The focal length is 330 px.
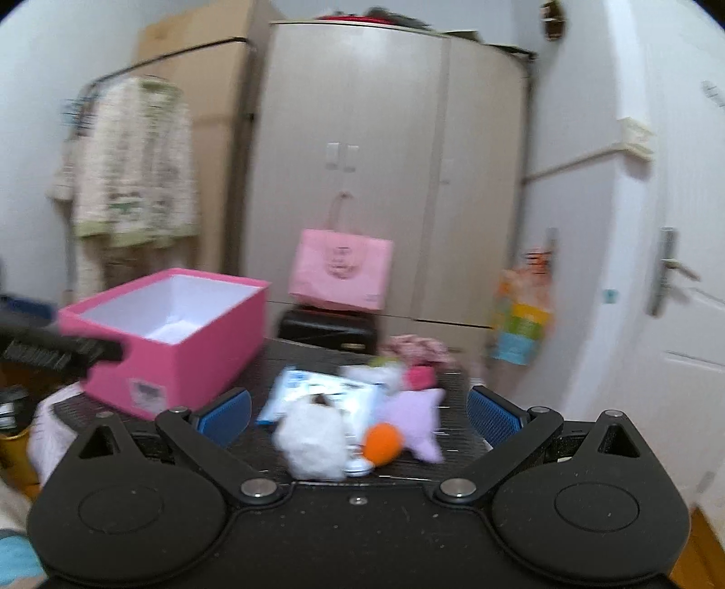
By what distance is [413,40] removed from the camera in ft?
3.290

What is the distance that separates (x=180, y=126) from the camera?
1079mm

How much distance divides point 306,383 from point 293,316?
2.579 ft

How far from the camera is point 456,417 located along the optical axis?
444 mm

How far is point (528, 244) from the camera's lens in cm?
112.2

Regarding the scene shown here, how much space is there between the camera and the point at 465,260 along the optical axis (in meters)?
1.276

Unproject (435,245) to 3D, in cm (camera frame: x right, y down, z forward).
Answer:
(30.0, -26.5, 126.0)

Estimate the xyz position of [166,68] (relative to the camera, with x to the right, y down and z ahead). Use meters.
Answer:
(-0.936, -1.206, 1.129)

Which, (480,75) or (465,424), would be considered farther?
(480,75)

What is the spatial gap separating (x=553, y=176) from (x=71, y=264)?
208.3cm

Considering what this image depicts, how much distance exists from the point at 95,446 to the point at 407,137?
1310 mm

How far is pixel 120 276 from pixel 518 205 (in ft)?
6.209

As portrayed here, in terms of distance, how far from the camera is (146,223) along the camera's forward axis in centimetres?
103.9

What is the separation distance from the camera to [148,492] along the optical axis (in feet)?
0.158

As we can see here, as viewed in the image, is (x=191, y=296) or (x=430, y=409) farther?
(x=191, y=296)

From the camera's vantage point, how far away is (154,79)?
872 mm

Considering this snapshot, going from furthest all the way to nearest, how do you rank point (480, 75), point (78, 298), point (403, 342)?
1. point (480, 75)
2. point (78, 298)
3. point (403, 342)

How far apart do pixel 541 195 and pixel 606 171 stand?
44.1 cm

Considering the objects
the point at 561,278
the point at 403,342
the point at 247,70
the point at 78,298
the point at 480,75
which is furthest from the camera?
the point at 247,70

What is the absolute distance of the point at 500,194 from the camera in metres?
1.190

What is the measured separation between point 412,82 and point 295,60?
0.473 meters

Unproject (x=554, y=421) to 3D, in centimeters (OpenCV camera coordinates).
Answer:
(5.5, 3.0, 7.9)

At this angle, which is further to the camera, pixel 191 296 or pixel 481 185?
pixel 481 185
